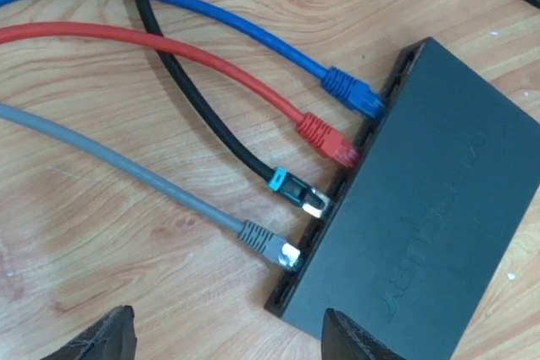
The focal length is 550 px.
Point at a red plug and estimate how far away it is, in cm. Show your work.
Location: (326, 138)
Endpoints: (299, 122), (357, 161)
Size in pixels = sqrt((357 - 299)^2 + (161 - 122)^2) = 70 px
Actual size: about 3.5 cm
Distance from the camera = focal length * actual size / size in pixels = 550 * 3.5 / 70 = 27.5 cm
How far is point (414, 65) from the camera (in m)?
0.272
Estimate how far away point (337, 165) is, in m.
0.283
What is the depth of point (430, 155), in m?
0.279
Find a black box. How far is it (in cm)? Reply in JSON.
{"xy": [405, 247], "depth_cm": 28.0}
